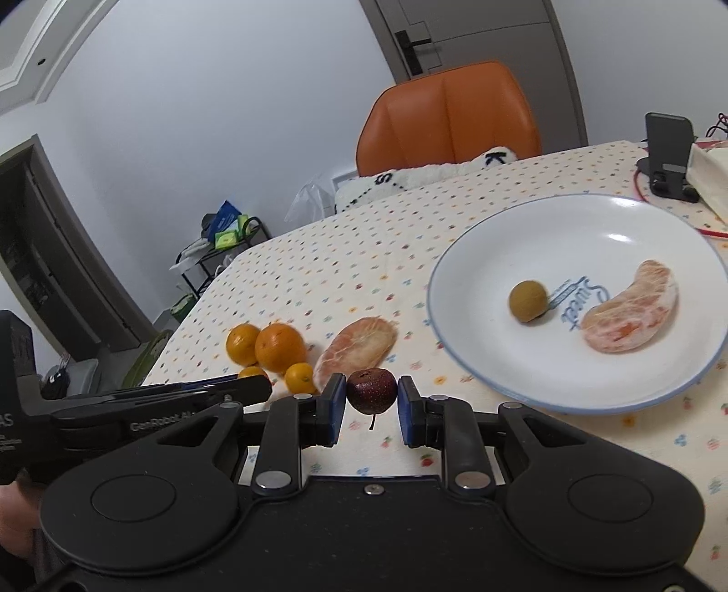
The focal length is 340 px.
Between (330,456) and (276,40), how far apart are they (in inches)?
71.77

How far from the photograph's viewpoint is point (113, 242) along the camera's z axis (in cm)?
211.0

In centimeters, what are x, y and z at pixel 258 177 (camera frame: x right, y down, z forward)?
(-65.8, -69.9, 176.4)

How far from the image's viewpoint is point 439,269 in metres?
0.236

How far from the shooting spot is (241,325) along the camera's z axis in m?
0.297

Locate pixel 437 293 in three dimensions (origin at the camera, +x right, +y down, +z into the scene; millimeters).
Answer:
(41, -5, 219)

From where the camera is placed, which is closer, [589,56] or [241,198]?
[589,56]

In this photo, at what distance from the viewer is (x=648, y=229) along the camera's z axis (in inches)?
7.53

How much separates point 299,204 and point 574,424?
5.206ft

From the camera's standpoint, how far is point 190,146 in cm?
165.4

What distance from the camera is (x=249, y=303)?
1.346 feet

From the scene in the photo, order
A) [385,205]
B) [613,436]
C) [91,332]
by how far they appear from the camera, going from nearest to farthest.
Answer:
[613,436], [385,205], [91,332]

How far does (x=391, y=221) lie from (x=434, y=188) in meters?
0.100

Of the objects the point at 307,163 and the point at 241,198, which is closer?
the point at 307,163

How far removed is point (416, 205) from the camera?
0.450 meters

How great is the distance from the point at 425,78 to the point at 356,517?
3.020ft

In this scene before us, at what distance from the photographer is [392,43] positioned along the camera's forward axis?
4.097 ft

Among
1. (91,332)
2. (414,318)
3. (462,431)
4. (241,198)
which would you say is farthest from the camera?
(91,332)

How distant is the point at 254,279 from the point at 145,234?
2.249 meters

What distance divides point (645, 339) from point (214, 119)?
2.038 m

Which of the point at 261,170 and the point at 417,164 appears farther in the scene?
the point at 261,170

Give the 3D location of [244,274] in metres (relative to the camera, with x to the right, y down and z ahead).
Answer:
(-0.201, -0.041, 0.499)

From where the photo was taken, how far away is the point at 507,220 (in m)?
0.261
